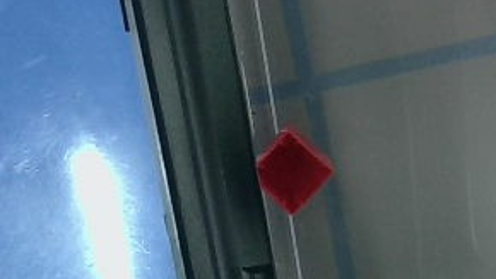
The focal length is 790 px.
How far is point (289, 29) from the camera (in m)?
0.438
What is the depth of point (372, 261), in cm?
45.8
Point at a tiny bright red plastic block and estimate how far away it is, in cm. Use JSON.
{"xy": [293, 168], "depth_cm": 39.4}
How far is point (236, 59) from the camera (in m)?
0.277
